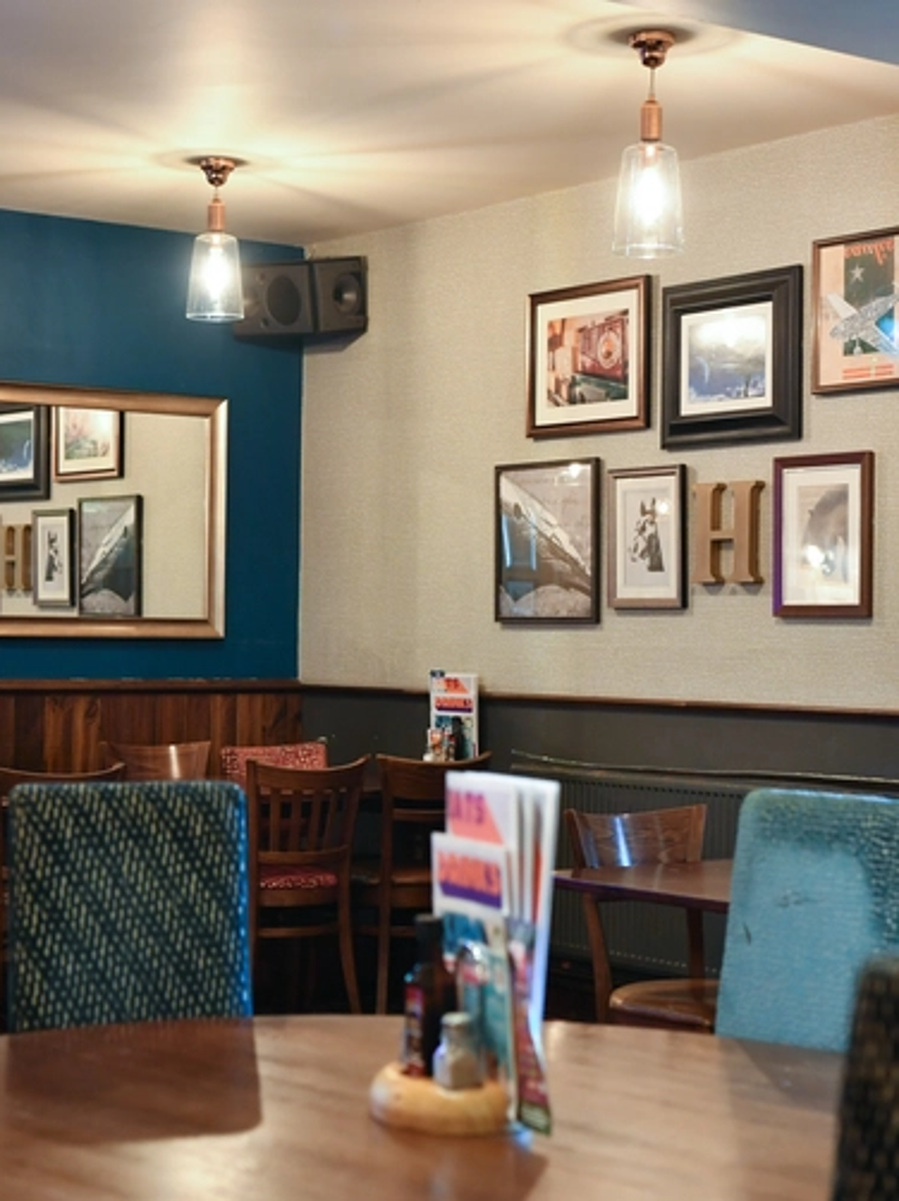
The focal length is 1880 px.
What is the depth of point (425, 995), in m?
1.99
